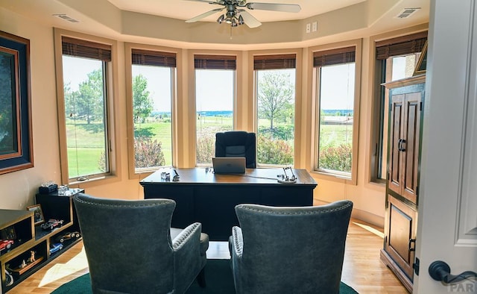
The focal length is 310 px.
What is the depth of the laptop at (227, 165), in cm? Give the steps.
Edge pixels: (212, 165), (246, 165)
True size ≈ 37.3 cm
Size in pixels = 246 - 212 = 34 px
Depth = focal length × true size / size in pixels = 310 × 37.3 / 34 = 340.1 cm
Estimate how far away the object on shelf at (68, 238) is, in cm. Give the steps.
Edge pixels: (55, 239), (80, 234)
True size ≈ 28.9 cm
Size in pixels = √((80 - 55)² + (239 - 234)²) = 25 px
Depth = focal length × true size / size in pixels = 310 × 28.9 / 25 = 358.4 cm
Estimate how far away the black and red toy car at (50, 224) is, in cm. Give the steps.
Edge pixels: (41, 228), (62, 220)
True size ≈ 23.8 cm
Size in pixels = √((62 - 41)² + (228 - 220)²) = 22 px
Depth = focal length × true size / size in pixels = 310 × 23.8 / 22 = 335.4 cm
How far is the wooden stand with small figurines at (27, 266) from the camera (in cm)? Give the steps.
Edge pixels: (13, 272), (43, 258)
True size ≈ 30.1 cm
Size in pixels = √((43 - 13)² + (272 - 258)²) = 33 px
Depth = focal length × true size / size in pixels = 310 × 30.1 / 33 = 282.8 cm
